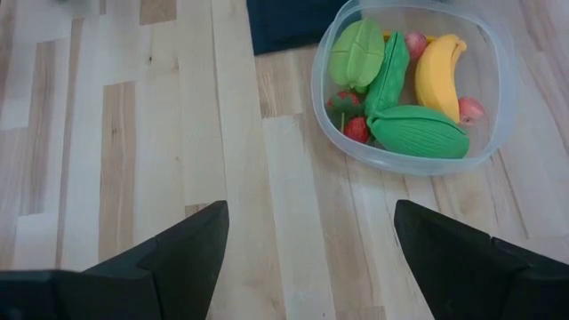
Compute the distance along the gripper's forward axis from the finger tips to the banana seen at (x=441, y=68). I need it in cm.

18.8 centimetres.

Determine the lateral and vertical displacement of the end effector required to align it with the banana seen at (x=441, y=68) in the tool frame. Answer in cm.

13.6 centimetres to the right; 4.3 centimetres up.

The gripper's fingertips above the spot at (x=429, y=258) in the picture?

Yes.

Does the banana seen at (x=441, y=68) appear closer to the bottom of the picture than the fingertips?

No.

